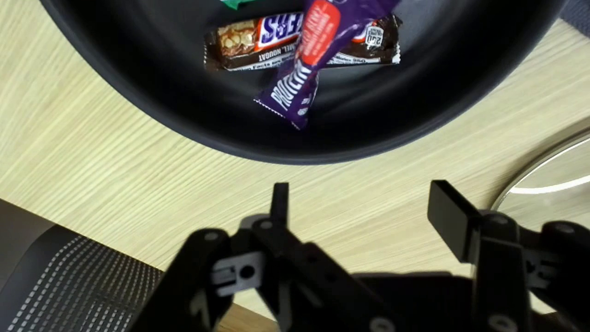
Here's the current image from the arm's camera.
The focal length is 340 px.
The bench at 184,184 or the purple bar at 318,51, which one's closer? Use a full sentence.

Checking the purple bar at 318,51 against the bench at 184,184, the one with less depth is the purple bar.

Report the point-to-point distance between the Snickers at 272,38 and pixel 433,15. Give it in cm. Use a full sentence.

The distance from the Snickers at 272,38 to pixel 433,15 is 11.2 cm.

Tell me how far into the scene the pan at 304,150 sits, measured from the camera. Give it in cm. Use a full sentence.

The distance from the camera to the pan at 304,150 is 26.8 cm.

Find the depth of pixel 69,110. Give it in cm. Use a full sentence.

From the lens, pixel 69,110 is about 32.3 cm away.

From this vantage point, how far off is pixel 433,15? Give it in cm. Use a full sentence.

The camera is separated from pixel 433,15 by 23.2 cm.

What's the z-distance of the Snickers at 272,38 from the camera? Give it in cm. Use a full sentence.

The depth of the Snickers at 272,38 is 23.5 cm.

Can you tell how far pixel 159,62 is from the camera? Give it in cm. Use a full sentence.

The range from the camera to pixel 159,62 is 24.8 cm.

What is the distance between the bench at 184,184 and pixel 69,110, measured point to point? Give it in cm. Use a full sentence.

The distance from the bench at 184,184 to pixel 69,110 is 13.1 cm.

